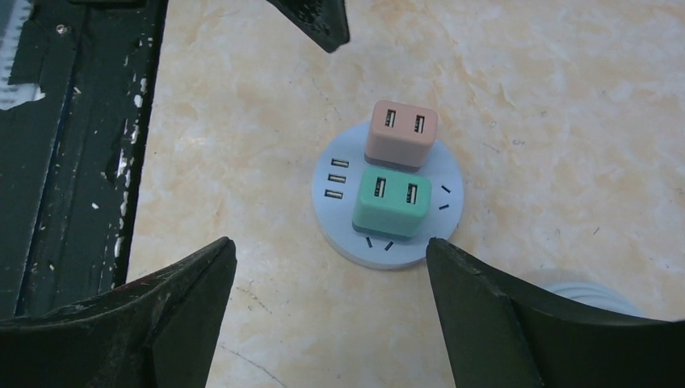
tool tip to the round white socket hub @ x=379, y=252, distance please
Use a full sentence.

The separation between the fingertips and the round white socket hub @ x=379, y=252 measures 9.1 cm.

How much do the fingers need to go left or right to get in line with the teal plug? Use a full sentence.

Compared with the fingertips, the teal plug sits off to the side by 3.2 cm to the right.

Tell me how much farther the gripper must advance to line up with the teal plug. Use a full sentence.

Only counting the approach direction, the teal plug is forward of the fingertip plane by 4.4 cm.

